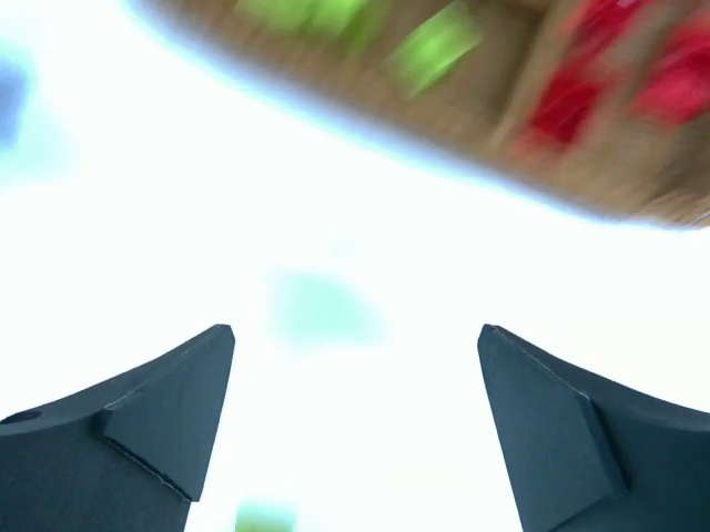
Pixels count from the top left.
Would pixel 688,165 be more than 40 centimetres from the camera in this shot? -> No
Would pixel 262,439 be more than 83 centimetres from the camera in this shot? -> No
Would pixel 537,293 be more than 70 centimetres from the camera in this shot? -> No
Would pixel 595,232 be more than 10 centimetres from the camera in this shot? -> Yes
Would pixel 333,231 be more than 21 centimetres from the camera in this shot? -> Yes
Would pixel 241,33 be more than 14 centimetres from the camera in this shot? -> Yes
